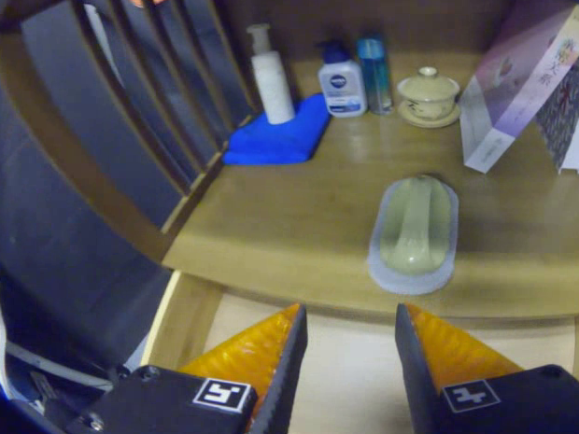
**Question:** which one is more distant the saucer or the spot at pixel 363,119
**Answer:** the spot at pixel 363,119

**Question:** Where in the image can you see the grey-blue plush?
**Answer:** I can't see the grey-blue plush here.

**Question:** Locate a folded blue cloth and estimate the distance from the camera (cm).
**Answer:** 275,140, 40 cm

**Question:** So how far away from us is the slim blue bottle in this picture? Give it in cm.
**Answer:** around 36 cm

